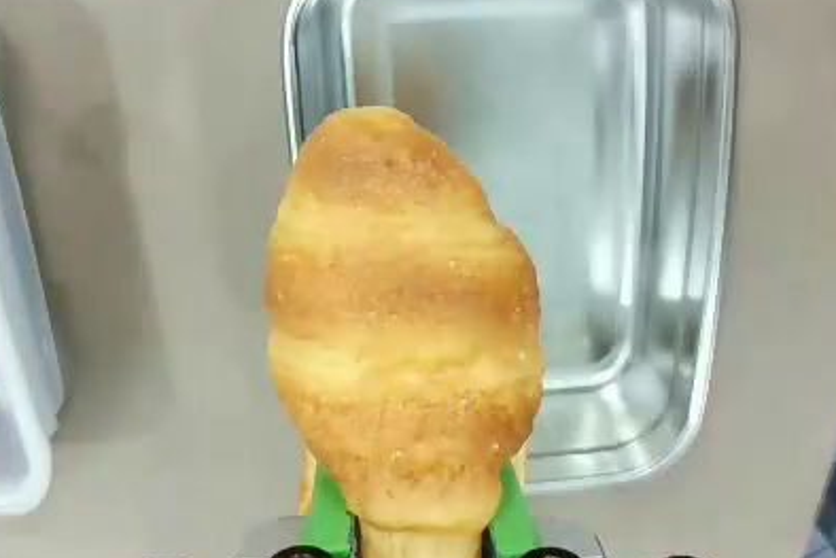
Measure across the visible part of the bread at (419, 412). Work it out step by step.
Real span ≈ 3.7 cm
Edge pixels: (295, 421), (536, 405)
Span in the image = sqrt((536 - 295)^2 + (421 - 405)^2) = 242 px
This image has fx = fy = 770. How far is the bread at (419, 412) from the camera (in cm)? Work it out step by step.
Depth = focal length * real span / span in the image = 770 * 3.7 / 242 = 11.8 cm
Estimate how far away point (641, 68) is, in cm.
25.2
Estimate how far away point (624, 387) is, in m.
0.285
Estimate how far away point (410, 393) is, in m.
0.110
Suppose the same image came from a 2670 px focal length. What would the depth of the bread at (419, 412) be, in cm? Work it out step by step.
Depth = focal length * real span / span in the image = 2670 * 3.7 / 242 = 40.8 cm
